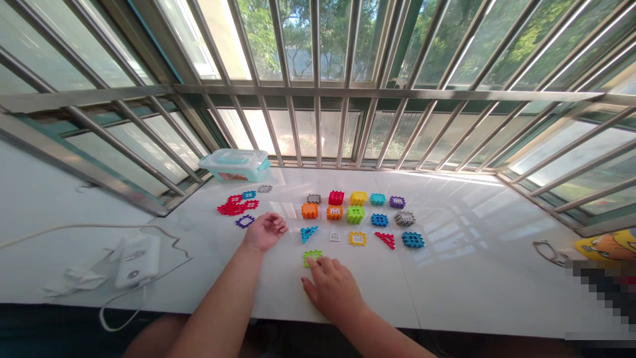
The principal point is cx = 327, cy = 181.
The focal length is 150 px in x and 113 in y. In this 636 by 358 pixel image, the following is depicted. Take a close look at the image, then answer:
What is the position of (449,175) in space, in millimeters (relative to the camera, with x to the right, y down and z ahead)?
(650, -44, 818)

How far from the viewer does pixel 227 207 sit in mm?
568

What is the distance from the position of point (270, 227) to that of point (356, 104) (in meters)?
0.66

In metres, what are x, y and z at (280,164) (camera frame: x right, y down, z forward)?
(-0.243, -0.119, 0.798)

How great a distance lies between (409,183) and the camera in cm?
87.4

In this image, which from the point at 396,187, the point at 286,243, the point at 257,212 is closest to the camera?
the point at 286,243

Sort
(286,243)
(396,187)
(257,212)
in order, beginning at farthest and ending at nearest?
(396,187) → (257,212) → (286,243)

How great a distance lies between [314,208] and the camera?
0.52m

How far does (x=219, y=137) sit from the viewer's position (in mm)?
753

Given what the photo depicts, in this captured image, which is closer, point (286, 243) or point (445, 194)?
point (286, 243)

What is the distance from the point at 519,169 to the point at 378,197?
765 mm

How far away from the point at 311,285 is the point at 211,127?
88.4 centimetres

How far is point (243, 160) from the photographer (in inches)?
25.48

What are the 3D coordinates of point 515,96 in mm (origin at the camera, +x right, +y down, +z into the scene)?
(589, -352, 480)

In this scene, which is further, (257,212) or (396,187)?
(396,187)

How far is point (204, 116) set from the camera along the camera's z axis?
2.174ft

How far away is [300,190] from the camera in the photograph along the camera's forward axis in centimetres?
63.8

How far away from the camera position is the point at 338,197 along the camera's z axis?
56.0 cm

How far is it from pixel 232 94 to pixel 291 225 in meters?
0.63

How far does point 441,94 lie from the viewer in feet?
1.61

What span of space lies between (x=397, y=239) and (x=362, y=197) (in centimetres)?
19.9

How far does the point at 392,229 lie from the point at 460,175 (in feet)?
2.07
